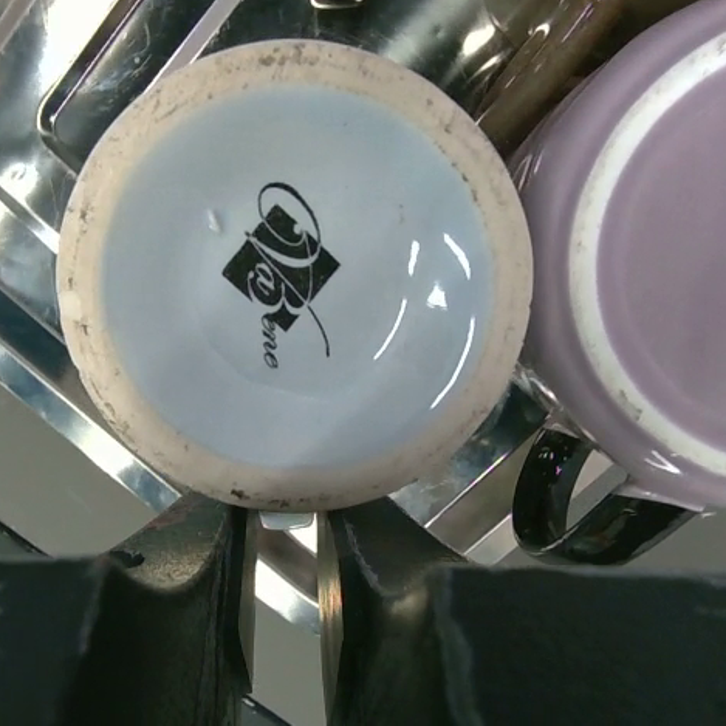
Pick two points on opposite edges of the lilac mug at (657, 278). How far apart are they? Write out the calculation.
Actual span: about 8.9 cm
Edges: (657, 25), (657, 541)
Span in the image = 541 - 25 = 516 px
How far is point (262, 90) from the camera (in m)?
0.077
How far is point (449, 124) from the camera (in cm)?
8.0
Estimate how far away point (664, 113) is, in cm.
8.8
